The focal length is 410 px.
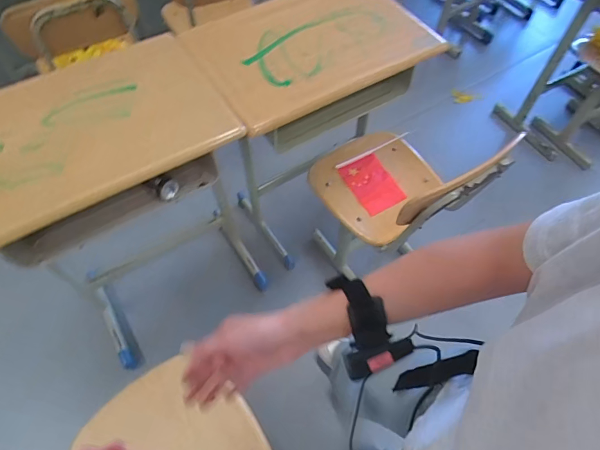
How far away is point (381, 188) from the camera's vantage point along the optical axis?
1.239 metres

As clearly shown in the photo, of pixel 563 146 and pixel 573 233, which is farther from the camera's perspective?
pixel 563 146

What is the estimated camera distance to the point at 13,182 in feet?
2.644

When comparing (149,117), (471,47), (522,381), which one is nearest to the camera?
(522,381)

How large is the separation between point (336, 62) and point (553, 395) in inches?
36.55

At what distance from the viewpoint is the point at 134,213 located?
38.52 inches

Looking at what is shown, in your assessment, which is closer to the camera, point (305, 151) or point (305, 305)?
point (305, 305)

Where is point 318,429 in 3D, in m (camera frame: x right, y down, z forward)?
(0.062, 0.669, 1.331)

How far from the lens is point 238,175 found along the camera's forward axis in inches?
61.58

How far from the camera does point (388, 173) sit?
1273mm

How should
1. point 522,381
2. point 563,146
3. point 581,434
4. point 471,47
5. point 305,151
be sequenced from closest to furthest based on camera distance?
point 581,434
point 522,381
point 305,151
point 563,146
point 471,47

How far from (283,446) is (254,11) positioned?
1.312 meters

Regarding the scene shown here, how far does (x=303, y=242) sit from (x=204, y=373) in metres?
1.140

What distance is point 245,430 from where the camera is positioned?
891mm

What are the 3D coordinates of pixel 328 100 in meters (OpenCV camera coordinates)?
(0.069, -0.300, 0.977)

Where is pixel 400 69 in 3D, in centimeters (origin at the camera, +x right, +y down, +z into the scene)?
(26.7, -41.0, 106.2)

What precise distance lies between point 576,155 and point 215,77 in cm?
188.1

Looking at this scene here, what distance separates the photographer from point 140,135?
0.918 metres

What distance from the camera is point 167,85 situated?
957 mm

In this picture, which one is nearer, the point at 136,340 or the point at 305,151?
the point at 136,340

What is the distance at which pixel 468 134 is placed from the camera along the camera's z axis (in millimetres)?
2002

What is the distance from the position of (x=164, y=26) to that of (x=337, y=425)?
1.773 meters

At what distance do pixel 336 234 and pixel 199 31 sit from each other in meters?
0.824
